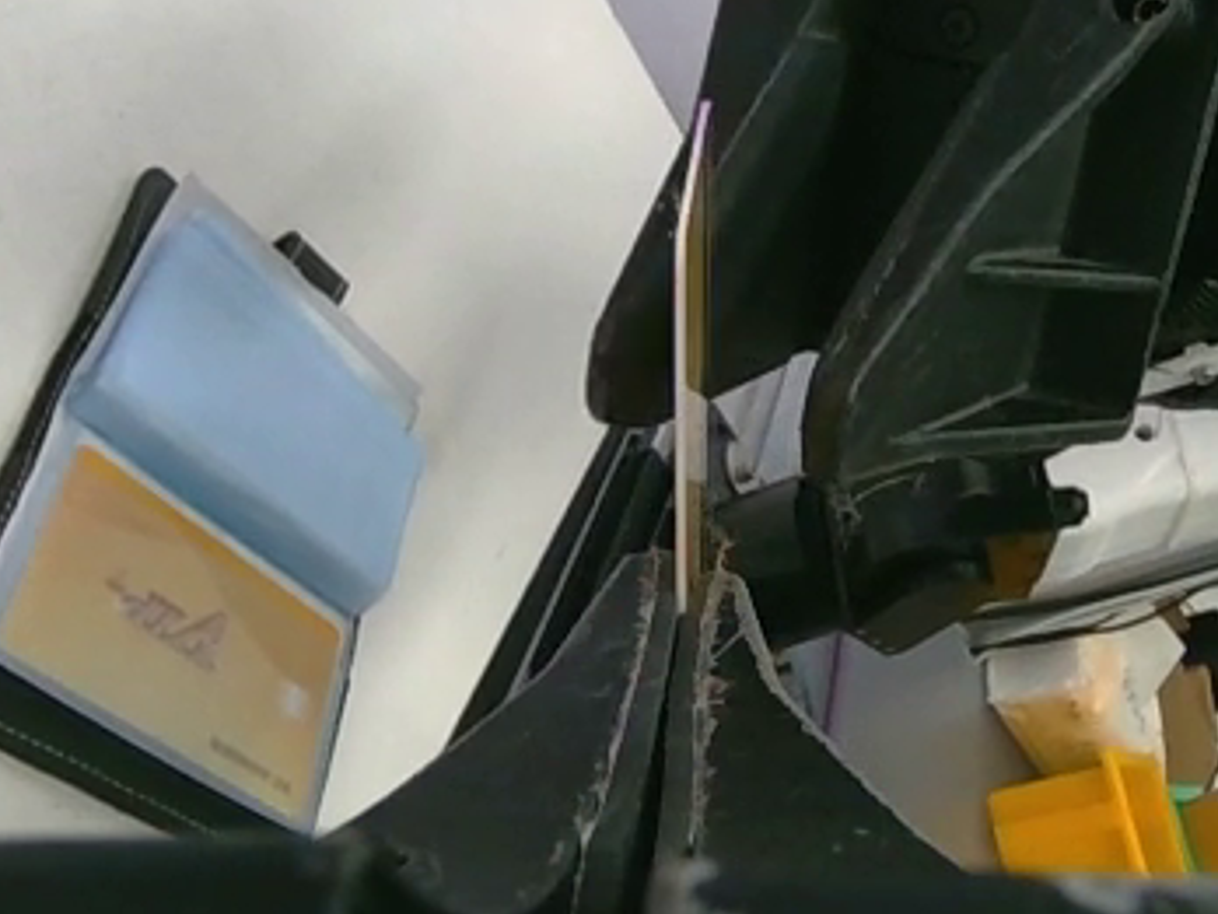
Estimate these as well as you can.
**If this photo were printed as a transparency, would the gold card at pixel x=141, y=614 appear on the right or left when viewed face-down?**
Right.

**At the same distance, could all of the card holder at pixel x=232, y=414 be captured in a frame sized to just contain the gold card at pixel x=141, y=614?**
No.

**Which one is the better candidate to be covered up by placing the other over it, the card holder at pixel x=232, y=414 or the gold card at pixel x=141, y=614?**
The gold card.

